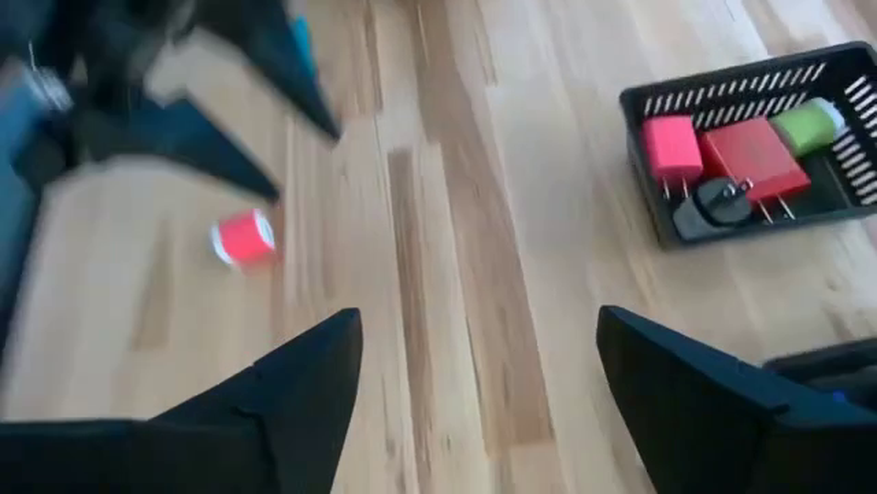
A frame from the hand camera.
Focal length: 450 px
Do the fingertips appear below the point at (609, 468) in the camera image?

no

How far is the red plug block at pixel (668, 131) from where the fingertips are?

about 250 mm

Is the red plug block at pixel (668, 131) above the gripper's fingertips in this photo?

yes

